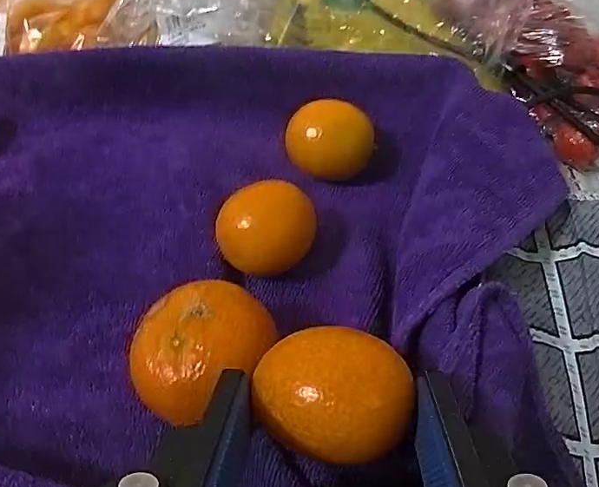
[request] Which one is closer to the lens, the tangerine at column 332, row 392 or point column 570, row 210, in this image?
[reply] the tangerine at column 332, row 392
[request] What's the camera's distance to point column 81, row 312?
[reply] 17.9 centimeters
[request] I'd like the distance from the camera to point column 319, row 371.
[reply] 11.0 centimeters
